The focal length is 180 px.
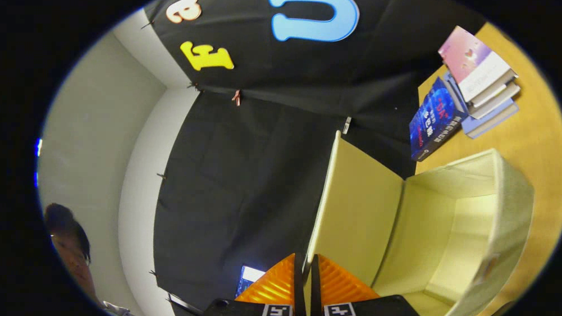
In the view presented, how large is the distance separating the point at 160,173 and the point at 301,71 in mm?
1356

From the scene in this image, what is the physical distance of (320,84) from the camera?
912 mm

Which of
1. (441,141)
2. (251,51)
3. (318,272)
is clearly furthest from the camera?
(251,51)

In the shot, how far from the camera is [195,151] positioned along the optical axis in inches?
48.73

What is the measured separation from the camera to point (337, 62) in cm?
69.0

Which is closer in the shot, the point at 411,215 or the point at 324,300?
the point at 324,300

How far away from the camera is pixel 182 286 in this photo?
84.2 cm

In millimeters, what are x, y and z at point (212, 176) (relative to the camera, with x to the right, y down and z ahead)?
(-440, 123, 1114)

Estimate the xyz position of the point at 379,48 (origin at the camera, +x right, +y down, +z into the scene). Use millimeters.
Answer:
(340, -498, 504)

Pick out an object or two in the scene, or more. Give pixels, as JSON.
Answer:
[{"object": "storage box", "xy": [505, 216]}, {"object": "wooden table", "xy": [544, 138]}, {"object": "person", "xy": [70, 244]}]

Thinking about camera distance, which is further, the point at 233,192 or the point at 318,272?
the point at 233,192

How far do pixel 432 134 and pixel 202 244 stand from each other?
4.150 feet

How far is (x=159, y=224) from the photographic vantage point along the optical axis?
1.064 metres

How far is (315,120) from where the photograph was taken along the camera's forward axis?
1050 mm

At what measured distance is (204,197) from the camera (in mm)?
1069

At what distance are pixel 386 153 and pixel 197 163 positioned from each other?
1.178 metres

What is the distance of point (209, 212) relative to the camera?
1.022m

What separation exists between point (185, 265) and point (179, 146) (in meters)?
0.995
